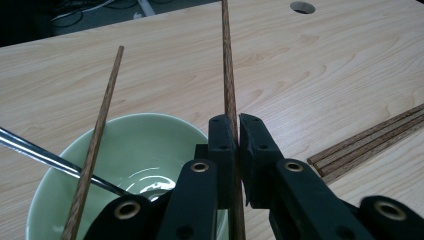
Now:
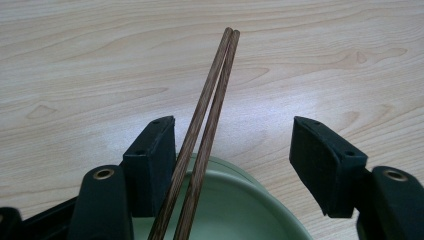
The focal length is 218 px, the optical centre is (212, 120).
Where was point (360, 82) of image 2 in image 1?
[261, 71]
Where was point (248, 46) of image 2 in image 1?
[179, 64]
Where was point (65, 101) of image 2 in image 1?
[49, 121]
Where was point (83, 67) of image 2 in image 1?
[61, 98]
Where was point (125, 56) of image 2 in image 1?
[91, 86]
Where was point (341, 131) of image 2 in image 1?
[251, 103]
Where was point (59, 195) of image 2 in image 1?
hidden
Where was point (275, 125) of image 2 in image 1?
[204, 108]
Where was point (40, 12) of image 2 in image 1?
[25, 70]
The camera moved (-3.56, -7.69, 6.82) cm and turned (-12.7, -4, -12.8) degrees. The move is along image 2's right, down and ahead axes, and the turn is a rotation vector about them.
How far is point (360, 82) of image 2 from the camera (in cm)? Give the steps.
Match in image 1: (261, 71)
Lens distortion: small
Corrected for the turn = (261, 71) rotated by (12.7, 4, 12.8) degrees = (298, 31)
Shift in x = 298 - 360 = -62 px
Pixels from centre = 298 - 212 = 86 px
Depth = (focal length * move right - pixels from centre * move ahead) / shift = (218 * (-3.56) - 86 * 6.82) / (-62) = (-776.08 - 586.52) / (-62) = -1362.6 / (-62) = 22.0 cm
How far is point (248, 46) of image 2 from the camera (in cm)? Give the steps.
Match in image 1: (179, 64)
Lens distortion: small
Corrected for the turn = (179, 64) rotated by (12.7, 4, 12.8) degrees = (212, 4)
Shift in y = 4 - 46 = -42 px
Pixels from centre = 4 - 120 = -116 px
Depth = (focal length * move down - pixels from centre * move ahead) / shift = (218 * (-7.69) - (-116) * 6.82) / (-42) = (-1676.42 - (-791.12)) / (-42) = -885.3 / (-42) = 21.1 cm
